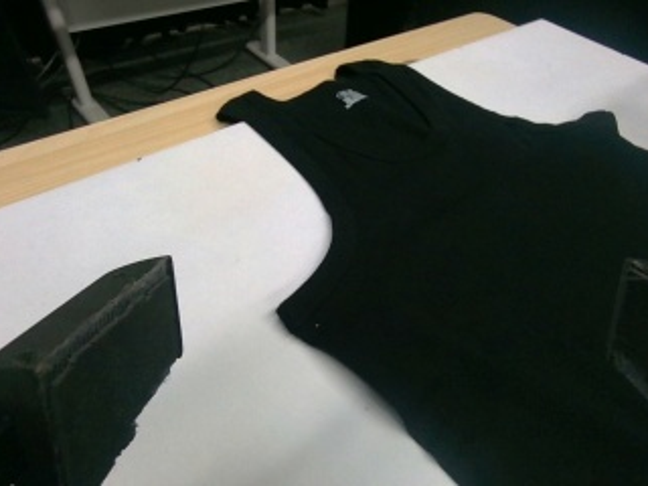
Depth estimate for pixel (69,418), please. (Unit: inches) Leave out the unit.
2.4
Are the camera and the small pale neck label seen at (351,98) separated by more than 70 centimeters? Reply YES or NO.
NO
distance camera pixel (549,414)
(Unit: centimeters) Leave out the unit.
22.3
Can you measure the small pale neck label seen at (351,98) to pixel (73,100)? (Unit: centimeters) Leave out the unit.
146.8
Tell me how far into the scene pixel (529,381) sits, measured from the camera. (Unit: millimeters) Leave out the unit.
235
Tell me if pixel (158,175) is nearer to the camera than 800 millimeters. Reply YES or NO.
YES
